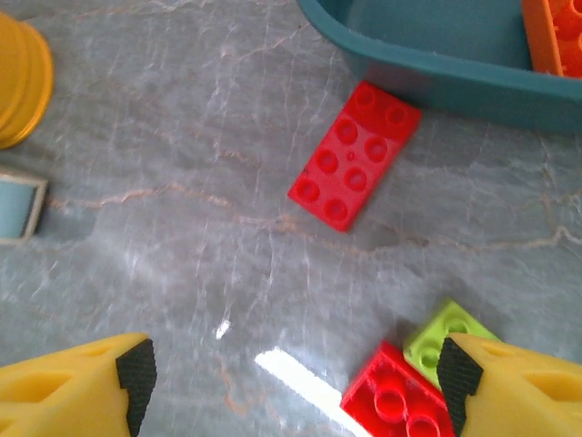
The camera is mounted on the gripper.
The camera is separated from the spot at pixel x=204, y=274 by 0.198 meters.
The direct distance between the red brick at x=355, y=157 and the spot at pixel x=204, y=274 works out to 0.105 meters.
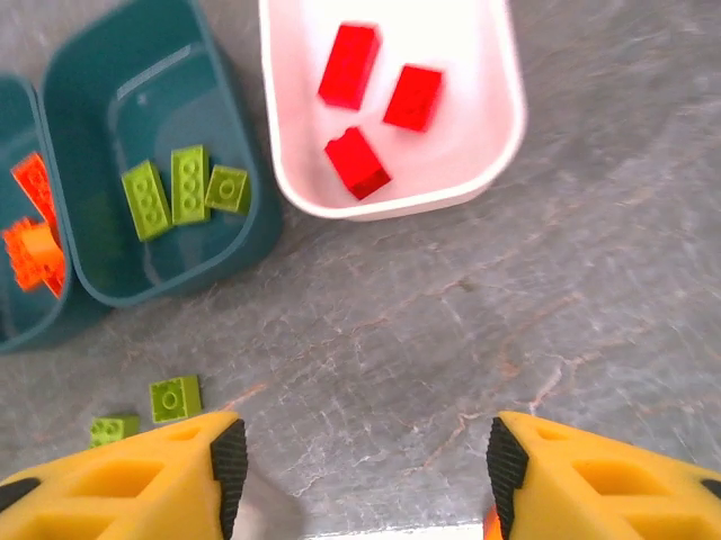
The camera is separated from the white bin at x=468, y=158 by 0.325 meters.
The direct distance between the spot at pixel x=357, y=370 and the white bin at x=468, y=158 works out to 0.179 meters.
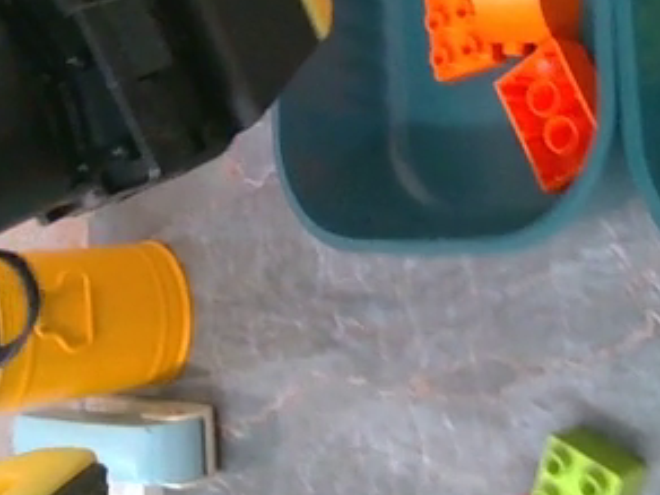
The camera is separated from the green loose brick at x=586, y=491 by 0.320 meters.
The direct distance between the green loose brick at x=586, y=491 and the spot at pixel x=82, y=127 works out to 0.218 meters.
